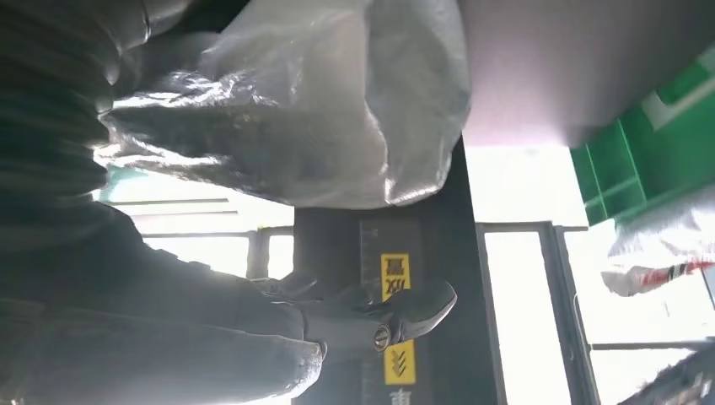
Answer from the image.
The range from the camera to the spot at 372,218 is 31 centimetres.
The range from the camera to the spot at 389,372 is 27 centimetres.
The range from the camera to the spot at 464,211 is 32 centimetres.
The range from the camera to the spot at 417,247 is 31 centimetres.
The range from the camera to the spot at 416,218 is 32 centimetres.
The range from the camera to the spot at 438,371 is 27 centimetres.
